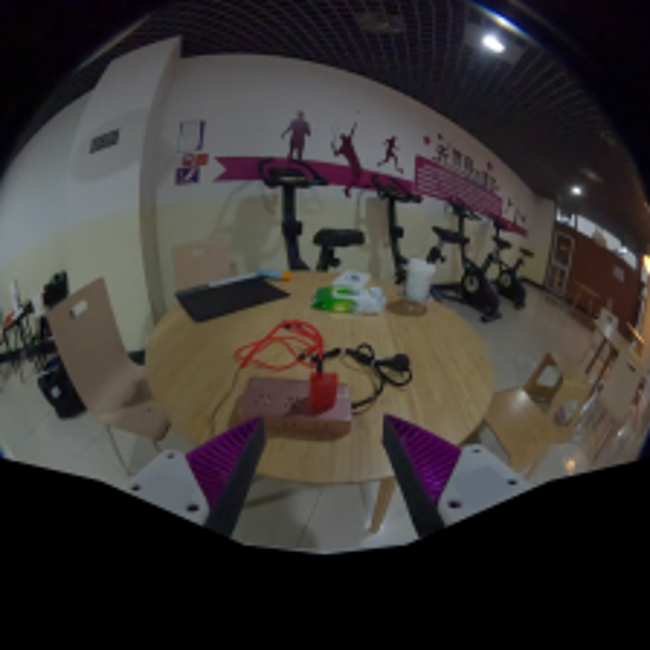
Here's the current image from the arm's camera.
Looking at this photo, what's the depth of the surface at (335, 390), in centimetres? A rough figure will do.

Estimated at 34 cm.

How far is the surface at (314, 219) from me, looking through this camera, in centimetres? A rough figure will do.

Its depth is about 227 cm.

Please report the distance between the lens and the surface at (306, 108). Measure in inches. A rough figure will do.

The surface at (306, 108) sits about 66 in away.

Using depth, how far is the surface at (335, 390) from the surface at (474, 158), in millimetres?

Around 4340 mm.

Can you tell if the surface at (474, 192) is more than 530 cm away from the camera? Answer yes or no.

No

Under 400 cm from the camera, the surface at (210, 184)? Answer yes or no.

Yes

